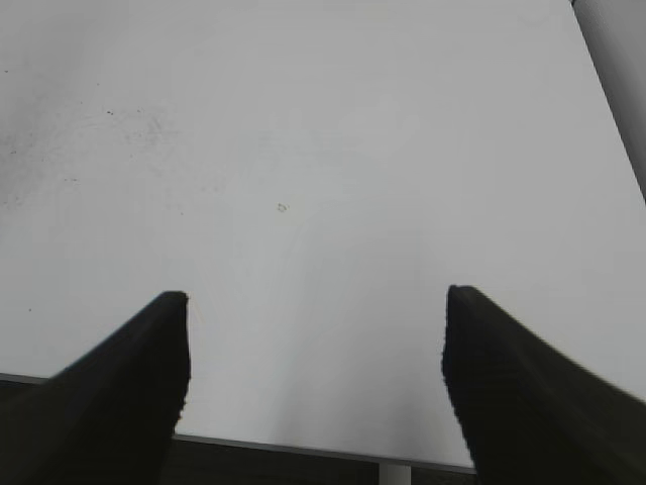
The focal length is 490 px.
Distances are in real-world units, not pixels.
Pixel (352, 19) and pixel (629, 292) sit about 39cm from each other.
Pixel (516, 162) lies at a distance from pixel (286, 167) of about 21cm.
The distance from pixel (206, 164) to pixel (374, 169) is 15cm.
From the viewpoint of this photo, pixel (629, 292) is 38cm away.
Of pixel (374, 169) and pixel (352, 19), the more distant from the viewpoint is pixel (352, 19).
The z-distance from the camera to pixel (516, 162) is 45cm.
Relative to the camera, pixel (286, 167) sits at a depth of 43cm.
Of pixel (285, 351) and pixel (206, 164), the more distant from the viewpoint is pixel (206, 164).
